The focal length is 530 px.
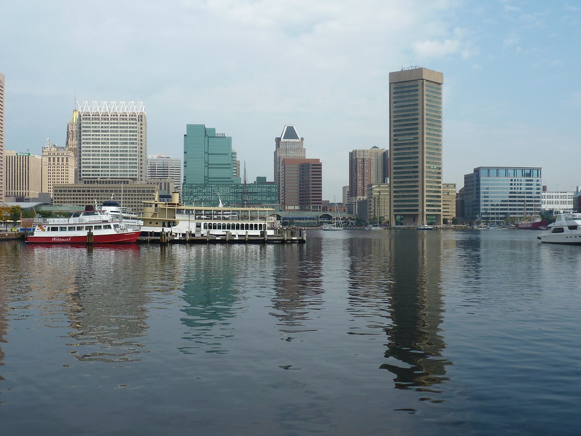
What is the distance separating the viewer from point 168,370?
18.2 meters

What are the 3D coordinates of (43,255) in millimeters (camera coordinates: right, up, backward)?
(-37078, -5697, -77538)

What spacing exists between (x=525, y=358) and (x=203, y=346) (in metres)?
12.7

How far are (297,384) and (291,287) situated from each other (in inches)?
1003

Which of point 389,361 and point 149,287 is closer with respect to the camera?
point 389,361

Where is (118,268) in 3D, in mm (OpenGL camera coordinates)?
(-18622, -5530, -56231)

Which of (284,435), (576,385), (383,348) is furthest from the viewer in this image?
(383,348)

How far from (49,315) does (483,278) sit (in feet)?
126

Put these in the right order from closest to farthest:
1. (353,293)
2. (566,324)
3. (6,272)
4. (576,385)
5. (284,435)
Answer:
1. (284,435)
2. (576,385)
3. (566,324)
4. (353,293)
5. (6,272)

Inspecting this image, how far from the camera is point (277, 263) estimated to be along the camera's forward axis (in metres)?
68.1

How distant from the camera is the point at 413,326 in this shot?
27.0m

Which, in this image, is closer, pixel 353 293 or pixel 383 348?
pixel 383 348

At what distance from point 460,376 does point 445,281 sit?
30.5 m

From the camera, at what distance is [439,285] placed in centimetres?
4420

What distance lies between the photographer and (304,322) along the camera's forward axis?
2762cm

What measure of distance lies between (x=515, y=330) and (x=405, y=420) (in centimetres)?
1448

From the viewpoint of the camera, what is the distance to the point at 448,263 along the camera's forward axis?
225ft

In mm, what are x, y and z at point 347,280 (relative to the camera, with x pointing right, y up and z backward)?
(5220, -5736, -48745)

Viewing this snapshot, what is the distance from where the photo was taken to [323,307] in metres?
32.7

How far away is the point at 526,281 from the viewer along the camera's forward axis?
48.5m

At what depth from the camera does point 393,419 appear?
46.5 feet

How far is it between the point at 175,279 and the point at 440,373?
31748 mm

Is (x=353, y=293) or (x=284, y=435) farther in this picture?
(x=353, y=293)
